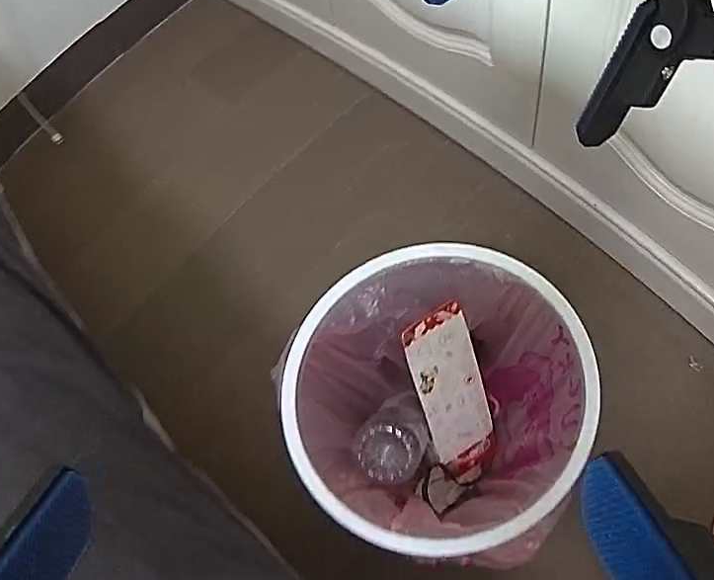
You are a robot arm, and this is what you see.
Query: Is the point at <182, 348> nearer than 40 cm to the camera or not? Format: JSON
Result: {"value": false}
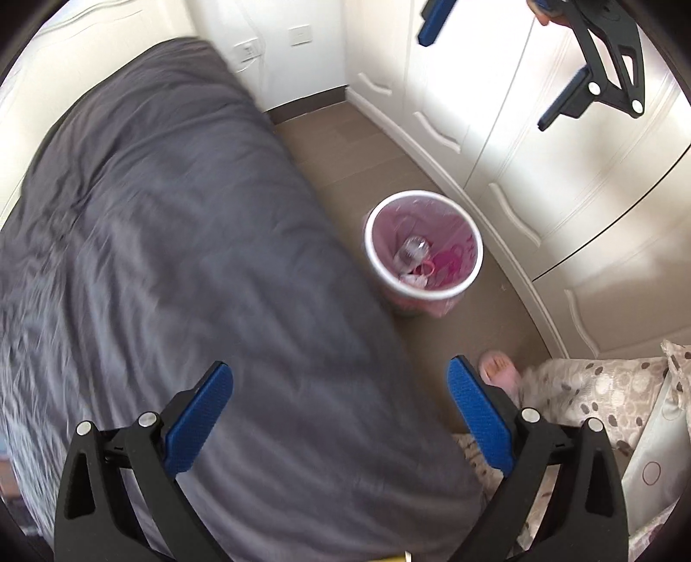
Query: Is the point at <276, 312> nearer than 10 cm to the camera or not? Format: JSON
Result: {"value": false}
